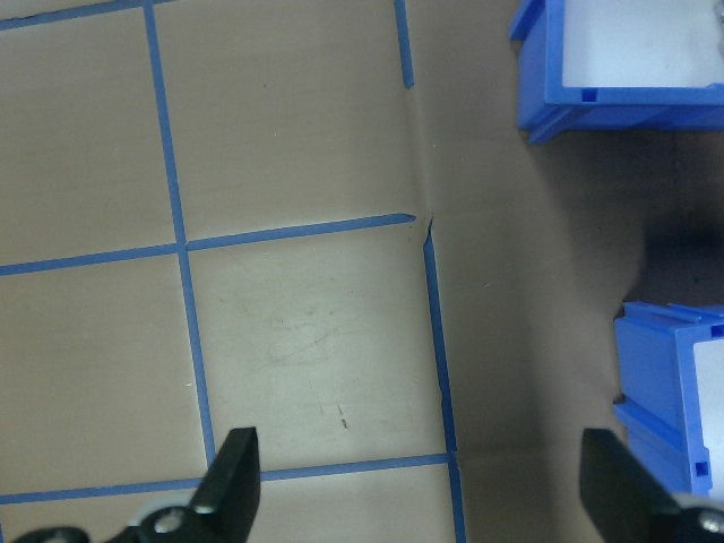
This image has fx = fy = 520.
depth to pixel (53, 32)	51.8 centimeters
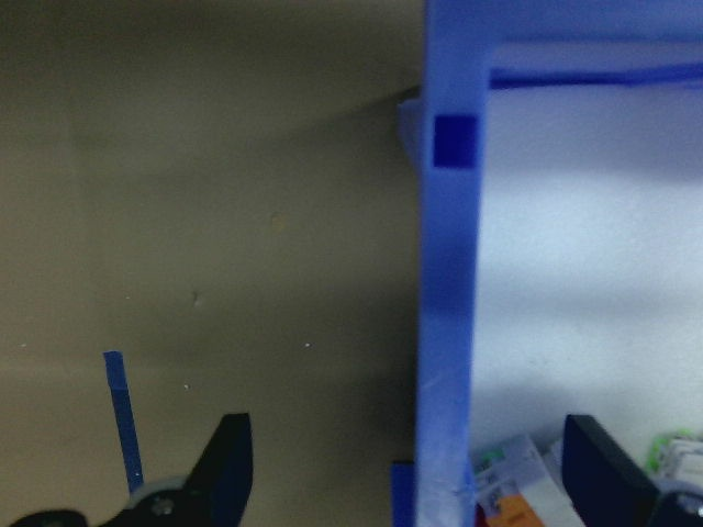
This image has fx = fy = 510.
depth to pixel (4, 351)	26.7 centimeters
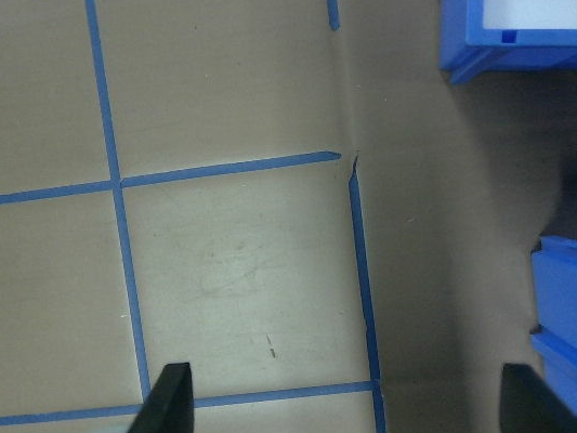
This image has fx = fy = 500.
depth to pixel (172, 168)	51.5 centimeters
